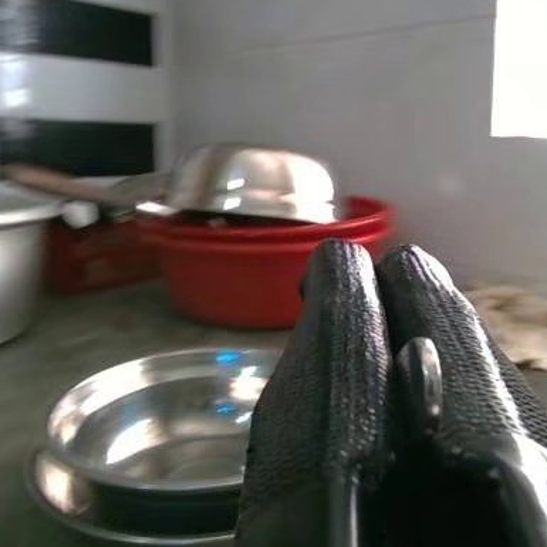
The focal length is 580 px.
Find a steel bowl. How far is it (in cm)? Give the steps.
Position in the image: (225, 176)
Endpoints: (172, 173), (335, 189)
Size in pixels = √((335 − 172)² + (189 − 173)²) = 164 px
True size ≈ 17.7 cm
Depth = focal length × true size / size in pixels = 580 × 17.7 / 164 = 62.6 cm
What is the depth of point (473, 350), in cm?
6.6
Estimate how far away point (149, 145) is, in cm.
100.4
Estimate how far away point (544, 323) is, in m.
0.576
